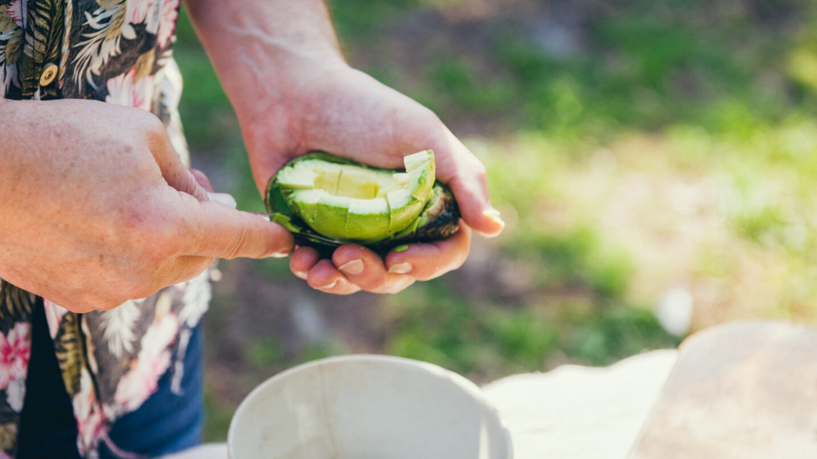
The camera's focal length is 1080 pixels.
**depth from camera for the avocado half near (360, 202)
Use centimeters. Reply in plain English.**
The range from the camera to the avocado half near (360, 202) is 58.1 cm.

